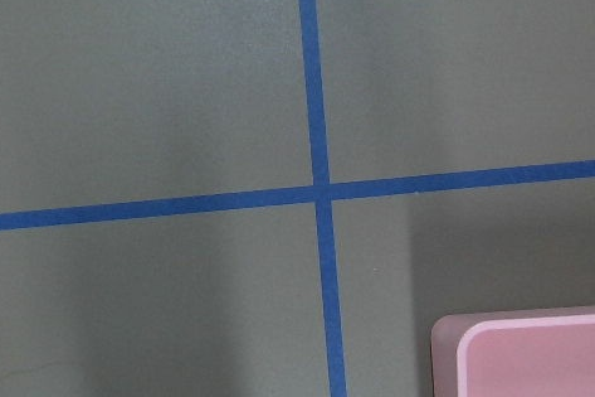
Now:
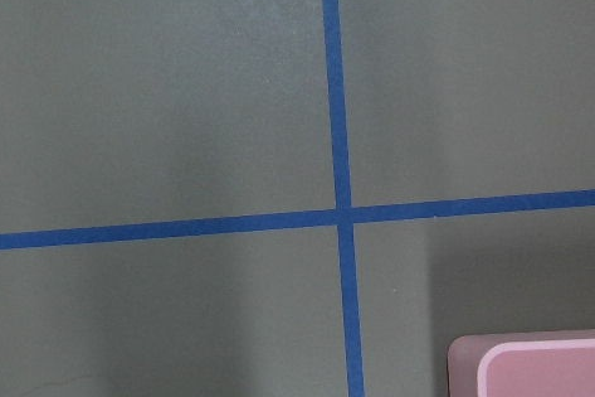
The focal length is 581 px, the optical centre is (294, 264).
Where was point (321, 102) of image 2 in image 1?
[297, 74]
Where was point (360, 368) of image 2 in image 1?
[340, 350]
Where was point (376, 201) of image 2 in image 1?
[355, 177]
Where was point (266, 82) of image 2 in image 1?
[239, 54]
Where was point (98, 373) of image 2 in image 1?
[70, 359]
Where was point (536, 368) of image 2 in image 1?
[522, 348]
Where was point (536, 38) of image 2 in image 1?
[520, 5]
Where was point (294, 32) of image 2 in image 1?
[268, 1]
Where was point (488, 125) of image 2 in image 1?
[471, 96]
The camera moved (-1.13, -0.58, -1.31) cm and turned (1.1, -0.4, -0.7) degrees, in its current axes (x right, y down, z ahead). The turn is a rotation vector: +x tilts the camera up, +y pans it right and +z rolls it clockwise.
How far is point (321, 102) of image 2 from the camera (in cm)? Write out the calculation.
Match in image 1: (297, 74)
Lens distortion: small
Corrected for the turn = (297, 74) rotated by (-1.1, 0.4, 0.7) degrees = (303, 86)
Parallax in x = 303 − 321 = -18 px
Pixels from centre = 303 − 294 = 9 px
Depth = (focal length × move right − pixels from centre × move ahead) / parallax = (581 × (-1.13) − 9 × (-1.31)) / (-18) = (-656.53 − (-11.79)) / (-18) = -644.74 / (-18) = 35.8 cm
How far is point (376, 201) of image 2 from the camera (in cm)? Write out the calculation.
Match in image 1: (355, 177)
Lens distortion: small
Corrected for the turn = (355, 177) rotated by (-1.1, 0.4, 0.7) degrees = (360, 189)
Parallax in x = 360 − 376 = -16 px
Pixels from centre = 360 − 294 = 66 px
Depth = (focal length × move right − pixels from centre × move ahead) / parallax = (581 × (-1.13) − 66 × (-1.31)) / (-16) = (-656.53 − (-86.46)) / (-16) = -570.07 / (-16) = 35.6 cm
